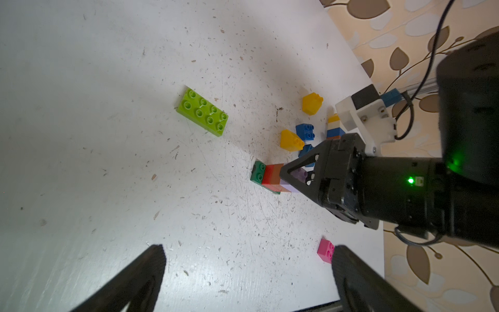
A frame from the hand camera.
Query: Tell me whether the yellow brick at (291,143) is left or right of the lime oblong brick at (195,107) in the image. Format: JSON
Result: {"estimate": "right"}
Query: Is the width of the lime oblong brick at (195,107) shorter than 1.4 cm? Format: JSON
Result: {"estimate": false}
